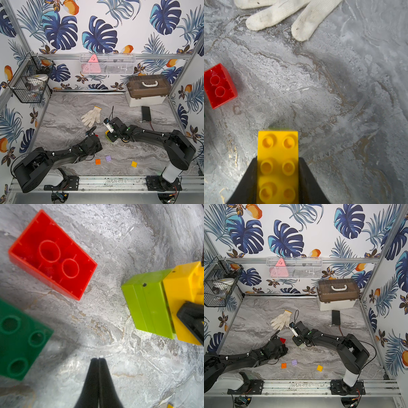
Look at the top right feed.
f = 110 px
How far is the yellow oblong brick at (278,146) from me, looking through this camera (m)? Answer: It's about 0.09 meters away.
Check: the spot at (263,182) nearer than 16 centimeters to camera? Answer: yes
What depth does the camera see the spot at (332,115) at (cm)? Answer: Roughly 16 centimeters.
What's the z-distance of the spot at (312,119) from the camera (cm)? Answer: I'd estimate 16 centimeters.
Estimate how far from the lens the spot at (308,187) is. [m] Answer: It's roughly 0.07 meters from the lens.
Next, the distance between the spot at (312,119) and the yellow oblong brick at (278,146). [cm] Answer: roughly 8 centimeters
